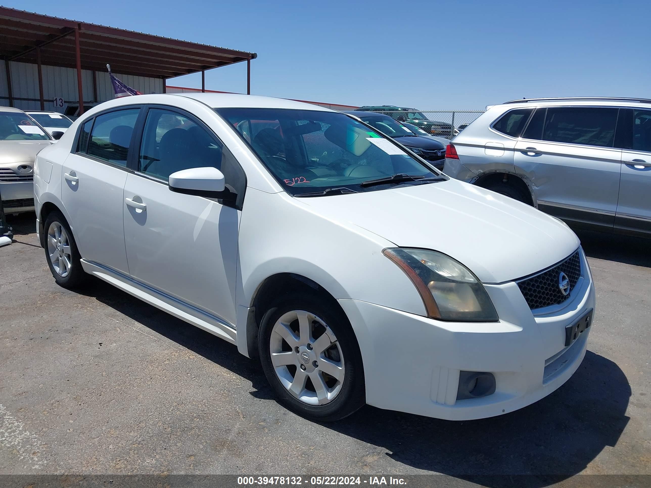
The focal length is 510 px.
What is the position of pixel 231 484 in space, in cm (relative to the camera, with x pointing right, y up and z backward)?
(-41, -104, -219)

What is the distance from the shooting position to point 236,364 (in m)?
3.28

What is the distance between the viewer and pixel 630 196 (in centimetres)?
554

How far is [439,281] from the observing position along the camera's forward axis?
2.22 meters

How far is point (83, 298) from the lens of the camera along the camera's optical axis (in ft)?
14.5

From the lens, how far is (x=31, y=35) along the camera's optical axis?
52.7 feet

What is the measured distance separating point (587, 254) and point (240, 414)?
197 inches

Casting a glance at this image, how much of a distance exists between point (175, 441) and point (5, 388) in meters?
1.24

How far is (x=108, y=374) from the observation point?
10.2ft

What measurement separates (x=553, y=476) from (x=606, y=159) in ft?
14.6

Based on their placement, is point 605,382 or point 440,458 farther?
point 605,382

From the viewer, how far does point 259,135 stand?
3.11m

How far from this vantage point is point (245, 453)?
239 centimetres

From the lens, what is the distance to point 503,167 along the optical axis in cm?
629

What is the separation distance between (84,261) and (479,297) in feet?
10.6

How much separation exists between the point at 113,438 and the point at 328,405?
3.51 feet

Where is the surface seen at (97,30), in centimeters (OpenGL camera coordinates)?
(-657, 615, -1466)

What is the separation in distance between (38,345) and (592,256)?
18.8ft

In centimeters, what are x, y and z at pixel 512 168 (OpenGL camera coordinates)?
(230, 93, -622)

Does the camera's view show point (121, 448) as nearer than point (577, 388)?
Yes

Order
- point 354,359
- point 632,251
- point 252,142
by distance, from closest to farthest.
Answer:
point 354,359, point 252,142, point 632,251

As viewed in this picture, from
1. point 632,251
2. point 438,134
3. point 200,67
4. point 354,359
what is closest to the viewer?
point 354,359

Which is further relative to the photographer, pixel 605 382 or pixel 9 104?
pixel 9 104
